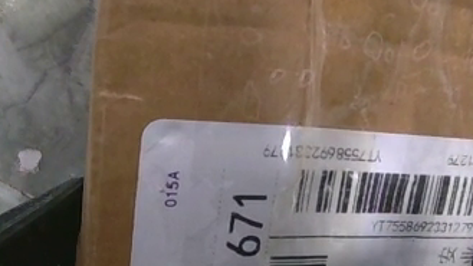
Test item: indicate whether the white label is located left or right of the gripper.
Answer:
right
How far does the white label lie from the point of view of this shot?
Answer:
97 mm
